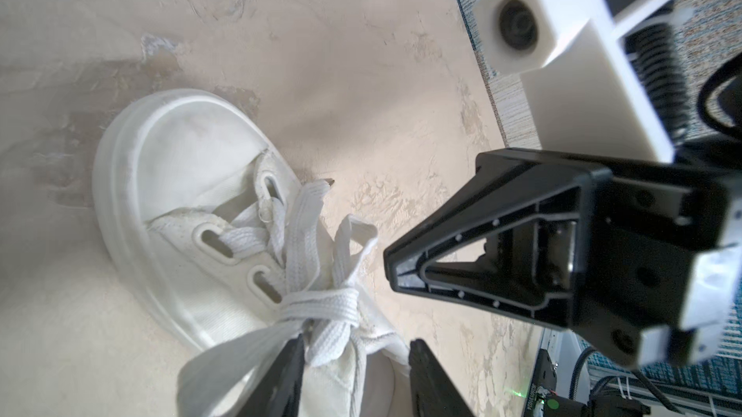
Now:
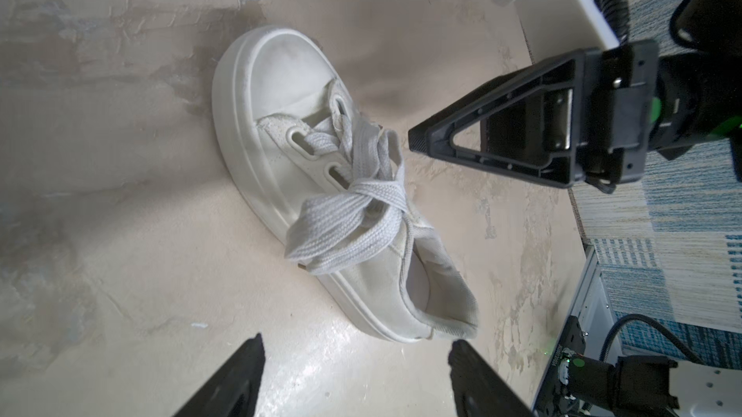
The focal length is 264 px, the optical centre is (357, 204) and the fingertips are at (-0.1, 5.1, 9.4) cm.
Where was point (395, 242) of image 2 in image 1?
[340, 372]
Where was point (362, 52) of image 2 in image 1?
[310, 100]
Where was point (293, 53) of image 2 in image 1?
[202, 127]
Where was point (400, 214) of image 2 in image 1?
[348, 330]
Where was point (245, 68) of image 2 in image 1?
[128, 154]
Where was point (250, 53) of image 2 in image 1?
[136, 133]
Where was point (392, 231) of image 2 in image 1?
[336, 355]
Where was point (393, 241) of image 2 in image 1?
[338, 371]
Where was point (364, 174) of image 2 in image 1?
[300, 282]
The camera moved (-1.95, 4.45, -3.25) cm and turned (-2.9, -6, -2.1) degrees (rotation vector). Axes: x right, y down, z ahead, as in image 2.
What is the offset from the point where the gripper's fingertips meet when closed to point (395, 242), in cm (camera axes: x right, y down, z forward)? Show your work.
Same point in image 1: (340, 372)
Lens distortion: small
Without the rotation = (340, 372) rotated by (2.9, 6, 2.1) degrees = (362, 353)
Shift in y = 353 - 242 = 111 px
Pixels from centre = 353 - 204 = 149 px
Depth = (focal length * move down - pixels from centre * move ahead) / shift = (264 * 4.45 - 149 * (-3.25)) / 111 = (1174.8 - (-484.25)) / 111 = 1659.05 / 111 = 14.9 cm
Right of the camera ~ 2.2 cm
Down from the camera ~ 2.0 cm
Offset = (right, down, depth) - fingertips = (2.2, 2.0, 14.9) - (-0.1, 5.1, 9.4) = (2.3, -3.1, 5.5) cm
Would closing now pinch that exact spot? no
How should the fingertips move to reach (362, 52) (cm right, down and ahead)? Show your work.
Same point in image 1: (310, 100)
Lens distortion: small, but non-square pixels can throw off triangulation
Estimated depth ~ 26.5 cm
Right of the camera ~ 0.5 cm
Down from the camera ~ -14.3 cm
Offset = (right, down, depth) - fingertips = (0.5, -14.3, 26.5) - (-0.1, 5.1, 9.4) = (0.6, -19.4, 17.1) cm
Would closing now pinch that exact spot? no
